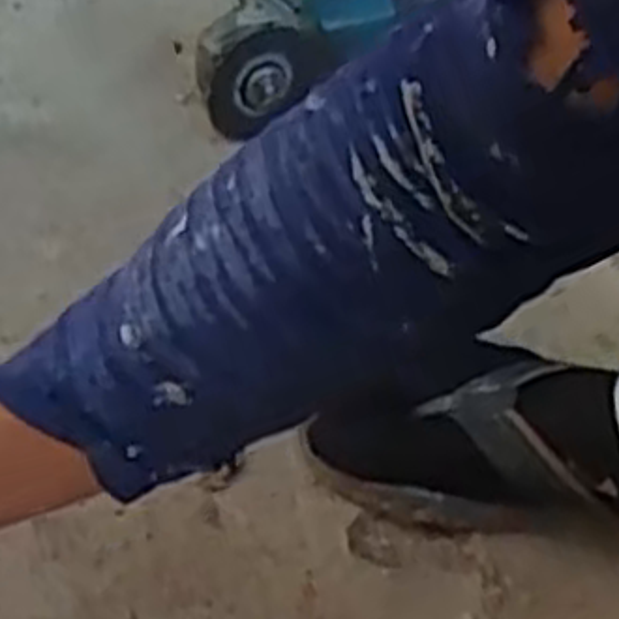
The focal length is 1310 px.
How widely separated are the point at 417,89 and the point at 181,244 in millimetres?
100

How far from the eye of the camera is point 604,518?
2.230 ft

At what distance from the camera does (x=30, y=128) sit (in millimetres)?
847

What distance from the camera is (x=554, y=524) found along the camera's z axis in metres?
0.673

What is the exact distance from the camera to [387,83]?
0.414 m

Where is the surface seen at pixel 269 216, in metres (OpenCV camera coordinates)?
(-0.013, -0.030, 0.427)

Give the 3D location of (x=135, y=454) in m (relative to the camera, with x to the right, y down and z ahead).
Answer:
(-0.061, 0.051, 0.464)

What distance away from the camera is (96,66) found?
0.911 m

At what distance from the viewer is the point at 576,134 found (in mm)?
365

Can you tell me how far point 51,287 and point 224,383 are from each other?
1.068ft

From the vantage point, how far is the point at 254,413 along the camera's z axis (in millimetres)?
463

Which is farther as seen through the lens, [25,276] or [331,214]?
[25,276]

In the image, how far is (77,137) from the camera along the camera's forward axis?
33.89 inches

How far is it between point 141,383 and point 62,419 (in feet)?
0.101

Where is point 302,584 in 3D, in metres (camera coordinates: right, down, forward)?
(-0.004, 0.131, 0.646)

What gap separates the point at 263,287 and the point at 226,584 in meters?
0.253

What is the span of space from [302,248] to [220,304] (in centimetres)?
3.5

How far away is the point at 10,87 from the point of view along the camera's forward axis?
87.9 cm

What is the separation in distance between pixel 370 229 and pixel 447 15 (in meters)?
0.071
